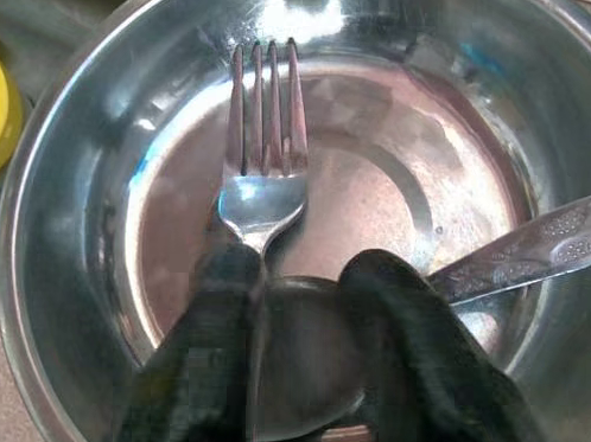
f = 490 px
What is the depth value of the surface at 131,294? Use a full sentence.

From where the picture was taken, the surface at 131,294 is about 137 mm away.

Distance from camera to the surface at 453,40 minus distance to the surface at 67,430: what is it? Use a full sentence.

The surface at 453,40 is more remote from the camera than the surface at 67,430 by 39 mm.

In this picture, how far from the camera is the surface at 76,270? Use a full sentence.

From where the picture was taken, the surface at 76,270 is about 129 mm away.

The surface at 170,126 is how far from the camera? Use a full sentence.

The surface at 170,126 sits 148 mm from the camera.

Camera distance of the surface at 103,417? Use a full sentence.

The surface at 103,417 lies at roughly 107 mm from the camera.

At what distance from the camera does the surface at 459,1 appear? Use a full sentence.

The distance from the camera to the surface at 459,1 is 132 mm.

